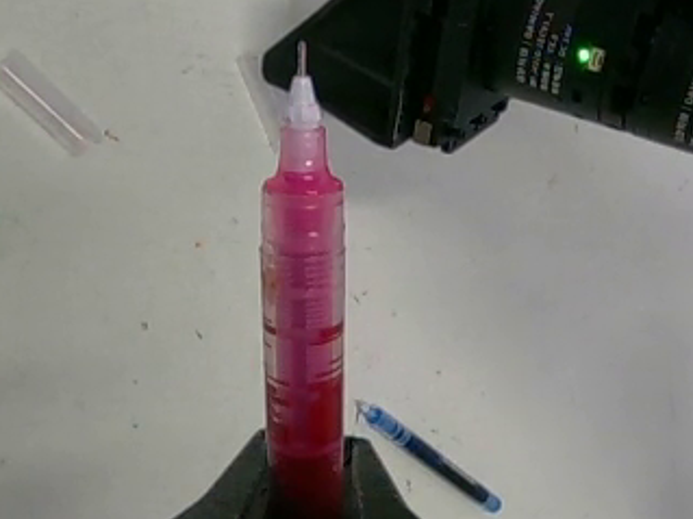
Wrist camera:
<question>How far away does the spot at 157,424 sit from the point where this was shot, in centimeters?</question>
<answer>Approx. 33.9 centimeters.</answer>
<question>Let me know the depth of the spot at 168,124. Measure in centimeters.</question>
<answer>Approx. 35.9 centimeters.</answer>
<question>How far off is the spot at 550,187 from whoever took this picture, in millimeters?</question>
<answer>Approx. 544 millimeters.</answer>
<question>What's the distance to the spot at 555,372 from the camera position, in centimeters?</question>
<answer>Approx. 52.8 centimeters.</answer>
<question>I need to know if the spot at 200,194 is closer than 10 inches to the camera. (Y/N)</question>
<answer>N.</answer>
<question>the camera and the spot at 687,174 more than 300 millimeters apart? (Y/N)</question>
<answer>Y.</answer>
